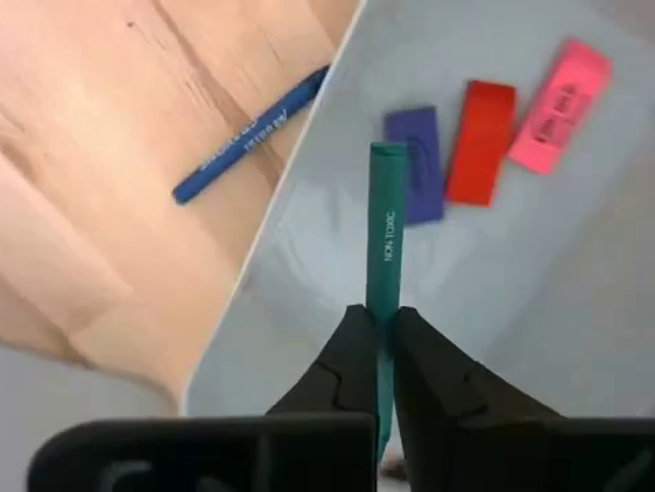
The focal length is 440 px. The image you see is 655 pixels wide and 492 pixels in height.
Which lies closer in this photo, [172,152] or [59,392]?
[172,152]

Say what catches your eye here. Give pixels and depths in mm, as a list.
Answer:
- blue pen (250, 134): 182 mm
- teal crayon (385, 234): 93 mm

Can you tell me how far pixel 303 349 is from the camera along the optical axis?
221mm

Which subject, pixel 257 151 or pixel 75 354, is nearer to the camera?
pixel 257 151

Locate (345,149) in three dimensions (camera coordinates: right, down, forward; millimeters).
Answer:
(8, -40, 186)

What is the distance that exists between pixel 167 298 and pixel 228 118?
9.1cm

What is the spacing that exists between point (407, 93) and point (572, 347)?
0.15m

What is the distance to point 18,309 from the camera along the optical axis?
0.22 m

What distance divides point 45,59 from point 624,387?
12.16 inches

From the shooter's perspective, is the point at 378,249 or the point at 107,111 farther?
the point at 107,111

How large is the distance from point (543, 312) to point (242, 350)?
0.15 meters

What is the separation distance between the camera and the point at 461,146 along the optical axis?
0.587 ft

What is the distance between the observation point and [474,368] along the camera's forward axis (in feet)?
0.24

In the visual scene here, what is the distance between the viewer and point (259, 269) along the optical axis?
0.679ft

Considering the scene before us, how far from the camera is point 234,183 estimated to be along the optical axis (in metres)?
0.19

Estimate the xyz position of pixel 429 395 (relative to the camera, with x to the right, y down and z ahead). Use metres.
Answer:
(0.017, 0.024, 0.071)

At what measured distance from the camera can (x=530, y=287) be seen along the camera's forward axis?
20.4 centimetres

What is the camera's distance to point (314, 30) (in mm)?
172
